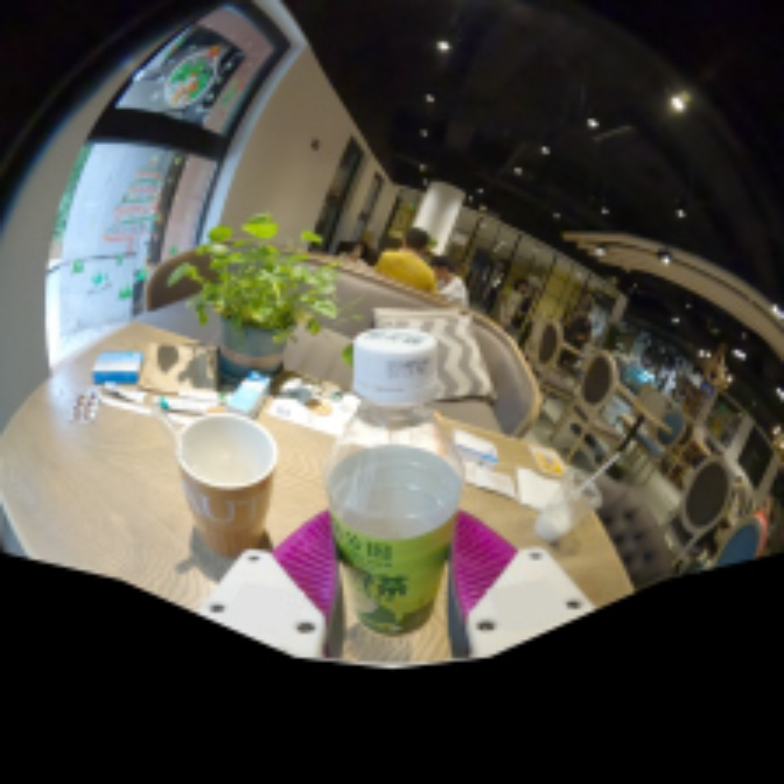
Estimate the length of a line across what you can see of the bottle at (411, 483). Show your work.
Physical span ≈ 4.5 cm
Edges: (327, 483), (460, 483)
Span in pixels = 460 − 327 = 133 px
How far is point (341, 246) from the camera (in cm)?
369.7
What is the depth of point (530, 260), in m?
5.499
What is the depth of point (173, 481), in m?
0.286
